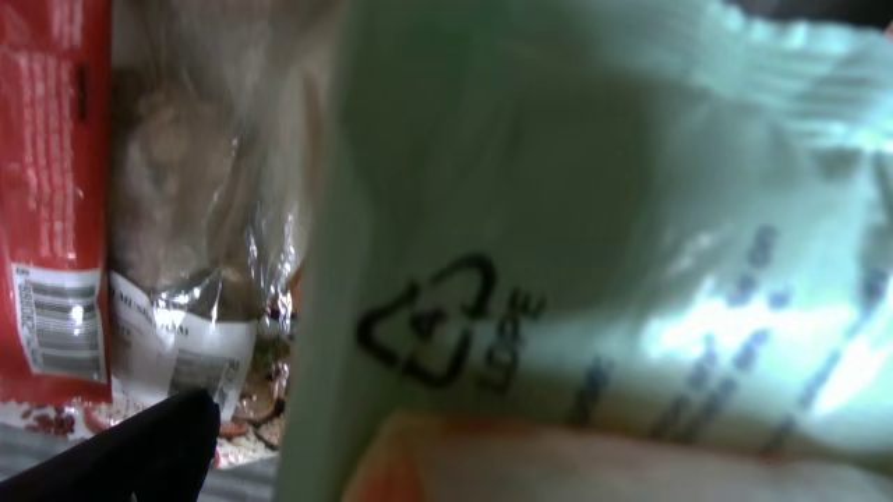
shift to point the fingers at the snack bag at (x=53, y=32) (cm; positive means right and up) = [-6.8, 7.2]
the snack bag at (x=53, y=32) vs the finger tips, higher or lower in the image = higher
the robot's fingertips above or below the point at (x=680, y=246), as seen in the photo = below
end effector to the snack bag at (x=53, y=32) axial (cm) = 1.7
